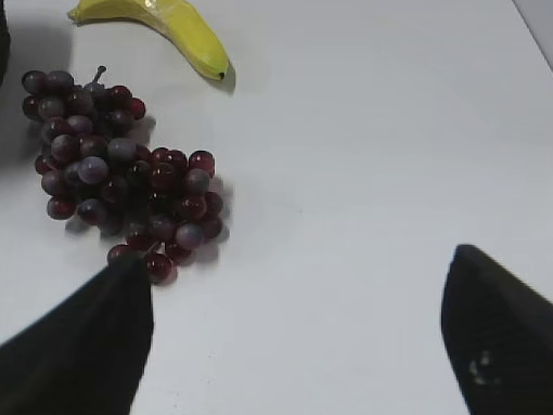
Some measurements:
camera distance: the spot at 503,171 less than the spot at 192,390? True or false?
false

Check which of the spot at 279,274 and the spot at 537,89 is farther from the camera. Tell me briefly.
Farther: the spot at 537,89

If I'm looking through this camera, how far away is the spot at 434,95? Tell me briefly.
About 0.439 meters from the camera.

